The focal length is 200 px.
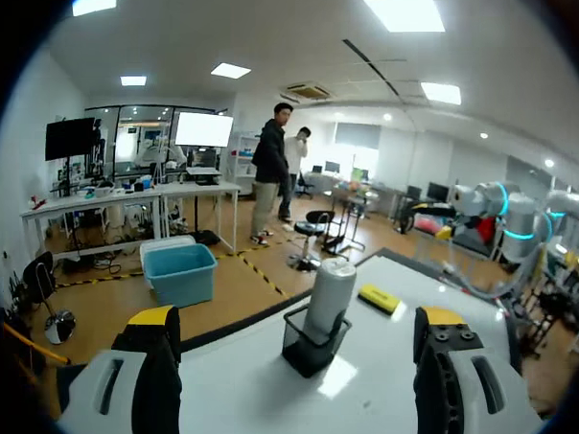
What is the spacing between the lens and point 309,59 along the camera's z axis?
2311 mm

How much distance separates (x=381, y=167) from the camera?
4.603 meters

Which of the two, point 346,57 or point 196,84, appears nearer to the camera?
point 346,57

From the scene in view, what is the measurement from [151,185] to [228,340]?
69.24 inches

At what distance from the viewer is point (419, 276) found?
59.8cm

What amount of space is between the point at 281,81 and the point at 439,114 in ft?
10.200

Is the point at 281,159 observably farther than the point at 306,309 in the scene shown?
Yes

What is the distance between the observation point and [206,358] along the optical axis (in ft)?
0.844

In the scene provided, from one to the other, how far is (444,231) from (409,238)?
389.3 cm

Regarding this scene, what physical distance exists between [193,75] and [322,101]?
9.941ft

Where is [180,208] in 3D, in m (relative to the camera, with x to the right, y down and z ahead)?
(-1.675, -0.141, 2.811)

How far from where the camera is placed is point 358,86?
9.763 feet

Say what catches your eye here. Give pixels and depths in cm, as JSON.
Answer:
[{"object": "drink can", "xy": [329, 292], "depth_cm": 22.3}]

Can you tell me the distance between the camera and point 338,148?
536.2cm

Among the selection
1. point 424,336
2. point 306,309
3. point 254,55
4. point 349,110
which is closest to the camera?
point 424,336

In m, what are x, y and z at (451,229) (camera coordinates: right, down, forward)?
(0.402, 0.028, 0.386)

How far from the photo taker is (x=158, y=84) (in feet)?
10.160

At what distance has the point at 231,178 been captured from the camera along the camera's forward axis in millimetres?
4595
